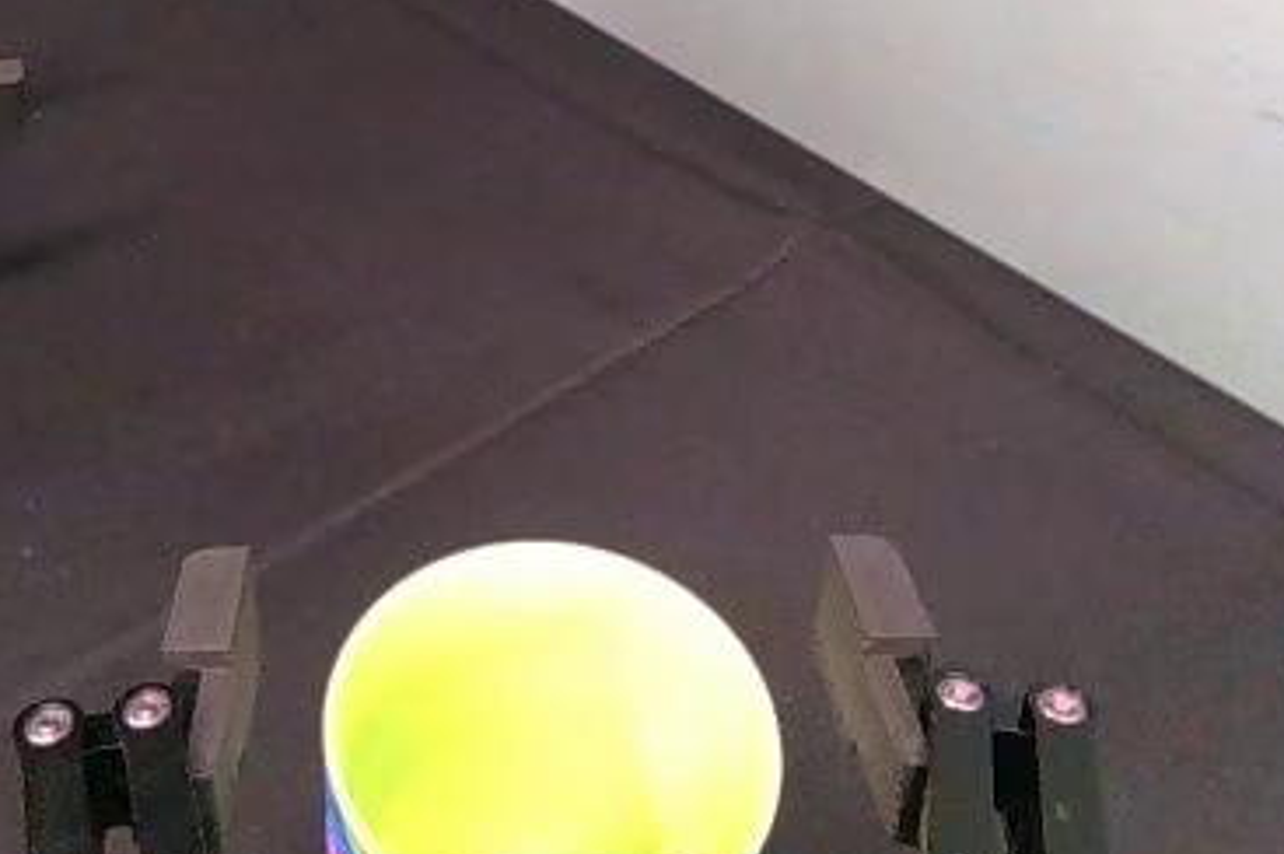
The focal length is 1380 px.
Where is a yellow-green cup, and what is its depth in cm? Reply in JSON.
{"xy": [544, 705], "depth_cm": 21.7}
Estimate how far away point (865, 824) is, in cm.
29.2
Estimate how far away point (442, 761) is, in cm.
21.7
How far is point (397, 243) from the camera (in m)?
0.449
